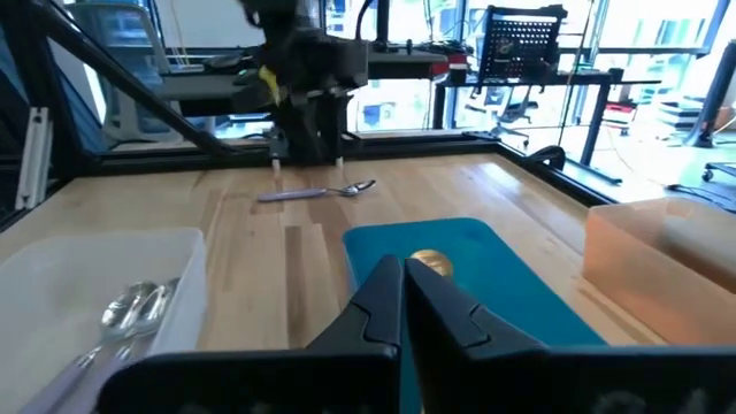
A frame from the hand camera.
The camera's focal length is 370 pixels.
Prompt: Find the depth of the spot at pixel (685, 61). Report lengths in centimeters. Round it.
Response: 449

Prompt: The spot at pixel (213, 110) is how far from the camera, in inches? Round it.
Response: 36

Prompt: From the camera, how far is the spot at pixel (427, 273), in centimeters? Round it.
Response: 9

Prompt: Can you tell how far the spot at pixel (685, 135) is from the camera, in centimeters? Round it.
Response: 396

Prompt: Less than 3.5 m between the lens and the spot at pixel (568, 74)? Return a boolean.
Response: True

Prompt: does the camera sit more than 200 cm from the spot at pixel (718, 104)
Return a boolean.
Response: True

